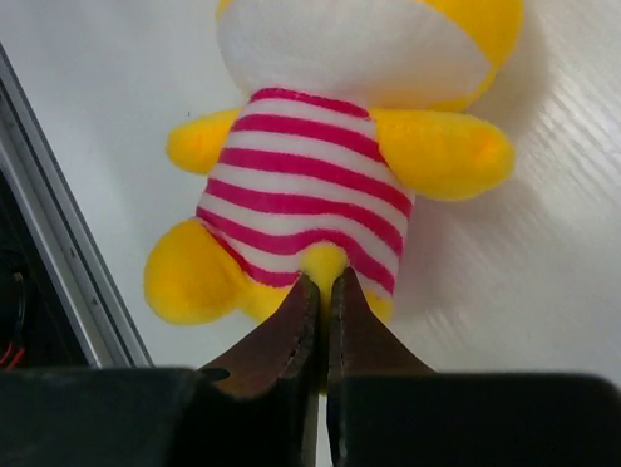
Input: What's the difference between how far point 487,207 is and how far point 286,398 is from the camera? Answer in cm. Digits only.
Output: 14
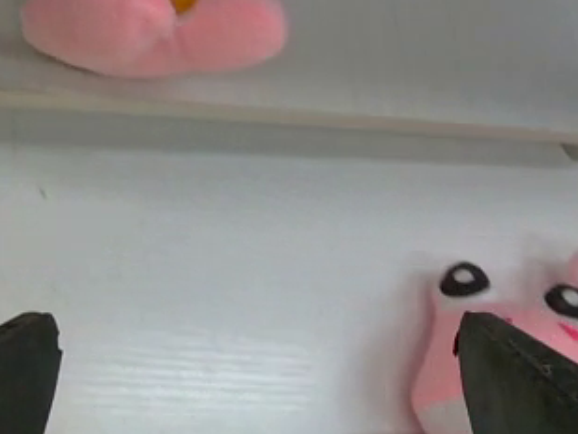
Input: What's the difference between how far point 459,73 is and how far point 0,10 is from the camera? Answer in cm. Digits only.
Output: 12
